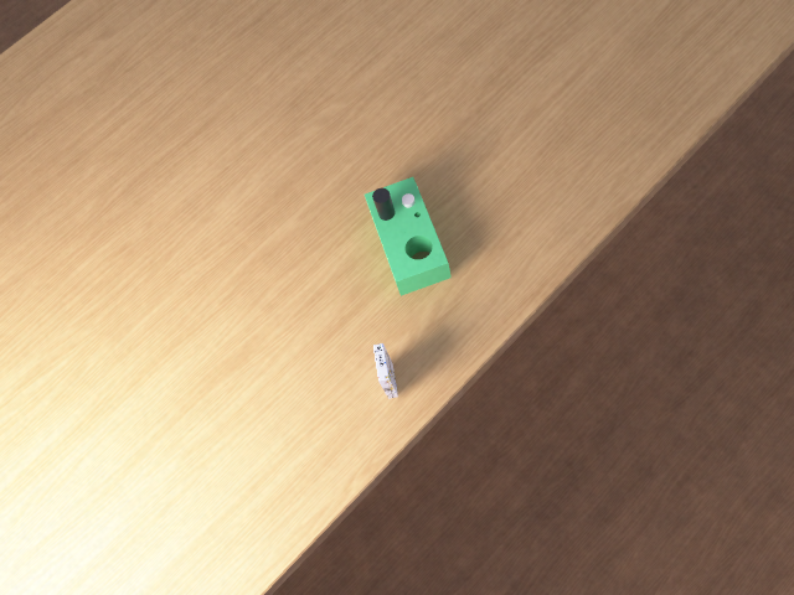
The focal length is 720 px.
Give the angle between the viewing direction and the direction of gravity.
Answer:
roughly 26 degrees
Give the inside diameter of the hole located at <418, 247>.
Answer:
roughly 3 cm
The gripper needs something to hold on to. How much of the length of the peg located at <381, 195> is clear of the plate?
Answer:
roughly 4 cm
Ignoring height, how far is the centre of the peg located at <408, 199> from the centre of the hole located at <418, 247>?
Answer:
roughly 7 cm
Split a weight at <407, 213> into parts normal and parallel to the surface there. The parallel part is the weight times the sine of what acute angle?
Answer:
roughly 1 degree
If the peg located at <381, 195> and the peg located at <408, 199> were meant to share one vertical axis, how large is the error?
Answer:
roughly 3 cm
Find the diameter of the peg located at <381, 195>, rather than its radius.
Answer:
roughly 2 cm
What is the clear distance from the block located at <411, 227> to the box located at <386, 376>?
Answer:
roughly 9 cm
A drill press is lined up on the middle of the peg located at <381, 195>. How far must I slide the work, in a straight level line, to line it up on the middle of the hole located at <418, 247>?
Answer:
roughly 7 cm
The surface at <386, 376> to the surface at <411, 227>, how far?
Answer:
roughly 20 cm
